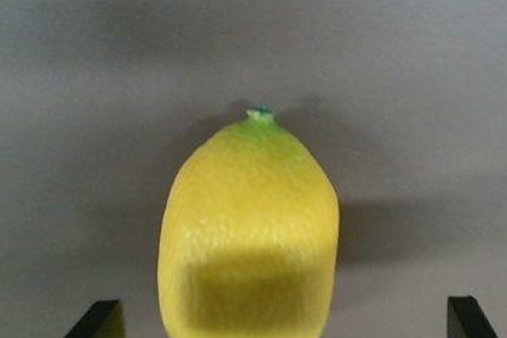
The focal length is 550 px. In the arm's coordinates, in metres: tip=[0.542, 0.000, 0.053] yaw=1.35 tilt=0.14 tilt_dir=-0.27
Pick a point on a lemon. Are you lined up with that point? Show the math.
Lemon: pixel (247, 248)
Where the gripper would land: (287, 306)
Offset right in the image ~ -0.011 m
Offset up in the image ~ 0.021 m
Image right, in the arm's axes = (cos(yaw), sin(yaw)) = (cos(1.35), sin(1.35)) = (0.219, 0.976)
Image up, in the arm's axes = (-sin(yaw), cos(yaw)) = (-0.976, 0.219)
Move = offset right * image right + offset up * image up = -0.011 * (0.219, 0.976) + 0.021 * (-0.976, 0.219) = (-0.023, -0.006) m
New position = tip + move = (0.542, 0.000) + (-0.023, -0.006) = (0.519, -0.006) m
Length of the move = sqrt((-0.023)**2 + (-0.006)**2) = 0.024 m
Lined up (within 0.02 m)? 0.024 >= 0.02, so no
